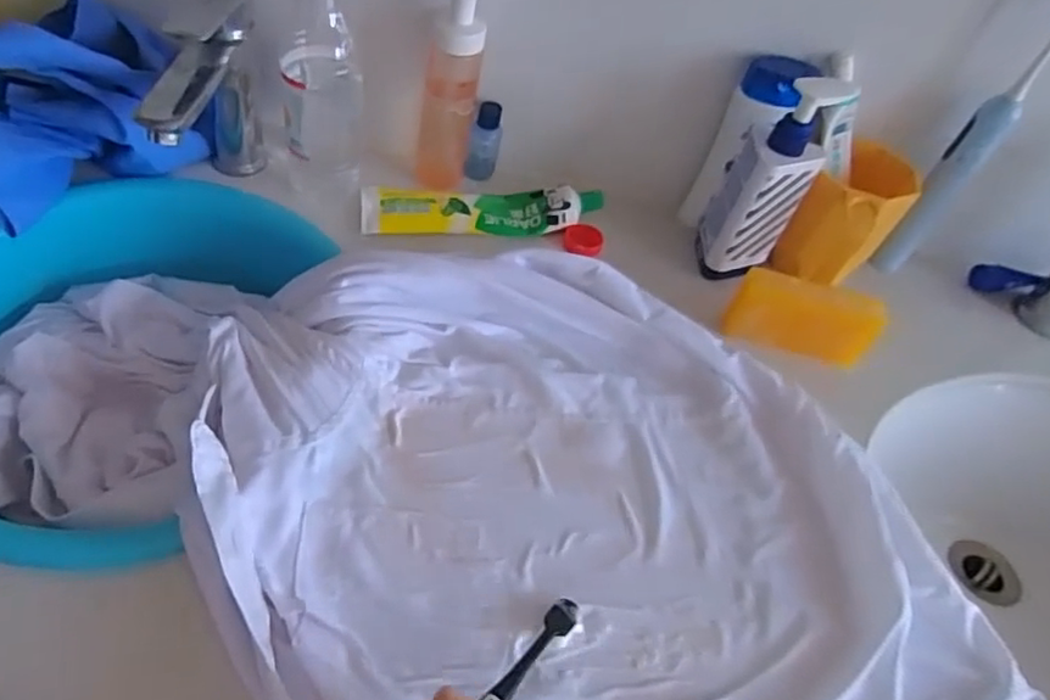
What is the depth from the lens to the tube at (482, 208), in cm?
63.5
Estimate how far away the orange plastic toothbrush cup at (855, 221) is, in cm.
59.3
